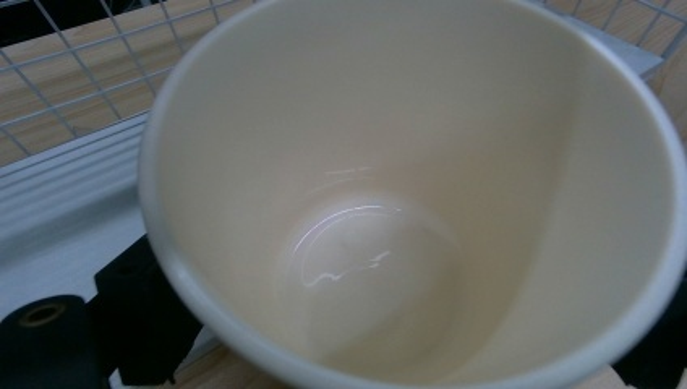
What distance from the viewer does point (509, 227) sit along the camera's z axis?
101 mm

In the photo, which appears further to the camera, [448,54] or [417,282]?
[417,282]

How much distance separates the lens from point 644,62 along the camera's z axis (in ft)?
0.75

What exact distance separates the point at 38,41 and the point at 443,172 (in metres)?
0.36

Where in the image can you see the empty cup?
(405, 201)

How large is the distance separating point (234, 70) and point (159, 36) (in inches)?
10.37

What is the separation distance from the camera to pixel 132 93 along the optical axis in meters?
0.25

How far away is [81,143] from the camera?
0.20 meters

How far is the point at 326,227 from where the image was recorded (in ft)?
0.45

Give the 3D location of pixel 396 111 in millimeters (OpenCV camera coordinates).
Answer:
(17, -27, 112)

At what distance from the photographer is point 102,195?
0.18 metres

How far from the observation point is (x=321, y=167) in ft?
0.41

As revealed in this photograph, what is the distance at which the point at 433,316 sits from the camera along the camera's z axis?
0.371ft

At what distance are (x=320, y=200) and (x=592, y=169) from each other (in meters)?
0.09

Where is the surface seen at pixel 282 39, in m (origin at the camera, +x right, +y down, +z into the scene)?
(-0.016, -0.040, 0.090)

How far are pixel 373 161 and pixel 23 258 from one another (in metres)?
0.16

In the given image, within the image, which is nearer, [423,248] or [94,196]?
[423,248]

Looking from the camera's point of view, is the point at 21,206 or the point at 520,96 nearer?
the point at 520,96
